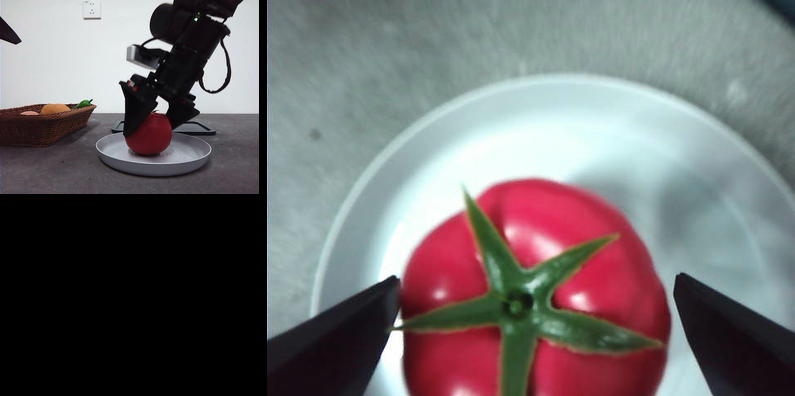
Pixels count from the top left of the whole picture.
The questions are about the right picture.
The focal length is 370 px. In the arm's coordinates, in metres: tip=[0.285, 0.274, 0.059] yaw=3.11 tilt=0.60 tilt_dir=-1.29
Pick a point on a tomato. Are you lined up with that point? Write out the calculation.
Tomato: at (531, 288)
Going straight down, the gripper lands at: (540, 286)
Offset right in the picture ≈ 0.005 m (as if seen from straight overhead; perspective puts the point's pixel left of the landing spot)
Offset up in the picture ≈ 0.000 m
Picture right, in the arm's axes = (cos(yaw), sin(yaw)) = (cos(3.11), sin(3.11)) = (-1.000, 0.032)
Picture up, in the arm's axes = (-sin(yaw), cos(yaw)) = (-0.032, -1.000)
Move = offset right * picture right + offset up * picture up = 0.005 * (-1.000, 0.032) + 0.000 * (-0.032, -1.000) = (-0.005, 0.000) m
New position = tip + move = (0.285, 0.274) + (-0.005, 0.000) = (0.280, 0.274) m
Length of the move = sqrt((-0.005)^2 + 0.000^2) = 0.005 m
Lined up (within 0.02 m)? 0.005 < 0.02, so yes
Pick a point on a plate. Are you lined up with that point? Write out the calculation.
Plate: at (597, 124)
Going straight down, the gripper lands at: (540, 286)
Offset right in the picture ≈ 0.019 m
Offset up in the picture ≈ 0.063 m
Picture right, in the arm's axes = (cos(yaw), sin(yaw)) = (cos(3.11), sin(3.11)) = (-1.000, 0.032)
Picture up, in the arm's axes = (-sin(yaw), cos(yaw)) = (-0.032, -1.000)
Move = offset right * picture right + offset up * picture up = 0.019 * (-1.000, 0.032) + 0.063 * (-0.032, -1.000) = (-0.021, -0.062) m
New position = tip + move = (0.285, 0.274) + (-0.021, -0.062) = (0.264, 0.212) m
Length of the move = sqrt((-0.021)^2 + (-0.062)^2) = 0.065 m
Lined up (within 0.02 m)? 0.065 >= 0.02, so no
